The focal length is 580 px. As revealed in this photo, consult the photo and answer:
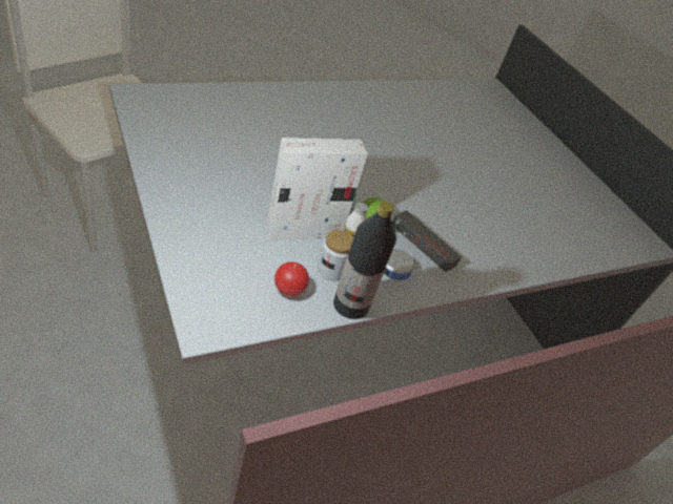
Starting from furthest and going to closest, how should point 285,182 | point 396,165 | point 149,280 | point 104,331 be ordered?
1. point 149,280
2. point 104,331
3. point 396,165
4. point 285,182

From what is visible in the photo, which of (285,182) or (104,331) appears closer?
(285,182)

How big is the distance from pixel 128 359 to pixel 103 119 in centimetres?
85.8

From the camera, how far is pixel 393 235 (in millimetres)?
1200

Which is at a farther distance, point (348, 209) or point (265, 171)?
point (265, 171)

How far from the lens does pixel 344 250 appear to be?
1351 millimetres

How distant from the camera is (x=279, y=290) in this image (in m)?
1.327

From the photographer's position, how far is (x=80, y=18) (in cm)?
204.3

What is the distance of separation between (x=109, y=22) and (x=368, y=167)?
45.09 inches

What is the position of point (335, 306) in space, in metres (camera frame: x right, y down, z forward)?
(-0.001, 0.125, 1.350)

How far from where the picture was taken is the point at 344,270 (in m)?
1.284

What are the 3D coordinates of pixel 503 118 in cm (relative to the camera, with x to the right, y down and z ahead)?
(62.7, -50.5, 219.7)

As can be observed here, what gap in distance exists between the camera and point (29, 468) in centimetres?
164.7

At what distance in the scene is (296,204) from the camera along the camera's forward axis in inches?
55.28

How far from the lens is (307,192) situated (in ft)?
4.549

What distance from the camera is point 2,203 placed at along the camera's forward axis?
2.320m

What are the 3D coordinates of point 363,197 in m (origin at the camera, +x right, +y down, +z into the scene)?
(0.077, -0.155, 1.675)

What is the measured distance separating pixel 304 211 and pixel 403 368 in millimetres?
970

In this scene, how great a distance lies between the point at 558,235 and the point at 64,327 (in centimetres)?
163.9

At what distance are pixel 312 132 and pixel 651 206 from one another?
1.107 meters

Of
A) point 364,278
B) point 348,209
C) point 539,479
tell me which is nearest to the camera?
point 364,278

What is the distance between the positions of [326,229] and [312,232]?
36 millimetres
